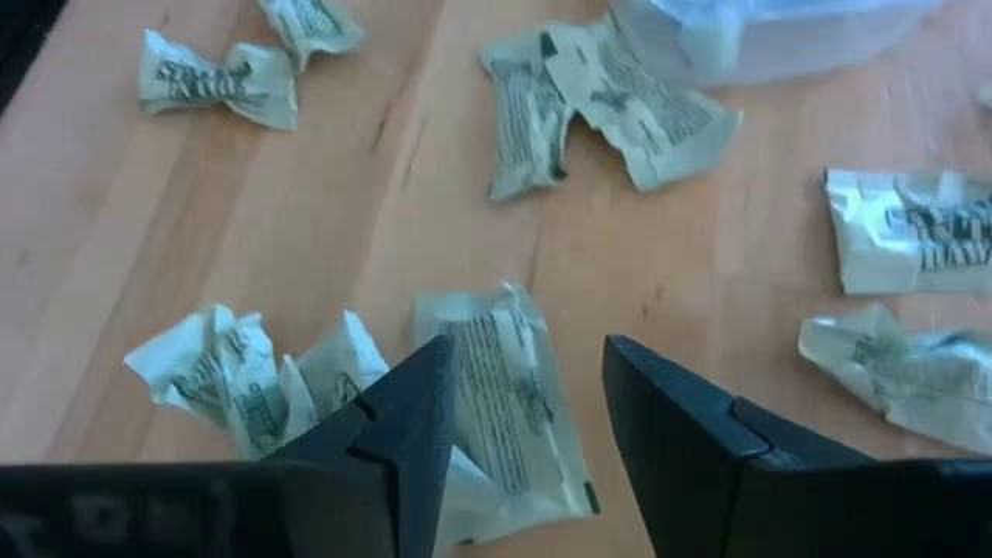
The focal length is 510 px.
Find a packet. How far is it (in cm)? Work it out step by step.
Location: (183, 82)
Opposite edges: (139, 70), (295, 89)
Size in the image = √((295 - 139)² + (89 - 70)²) = 157 px
Real size ≈ 5.0 cm
Depth = focal length · real size / size in the image = 510 · 5.0 / 157 = 16.2 cm
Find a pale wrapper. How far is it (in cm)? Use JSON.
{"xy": [910, 217], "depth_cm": 12.3}
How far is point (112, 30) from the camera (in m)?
0.178
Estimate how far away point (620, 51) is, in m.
0.145
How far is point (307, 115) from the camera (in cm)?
15.7
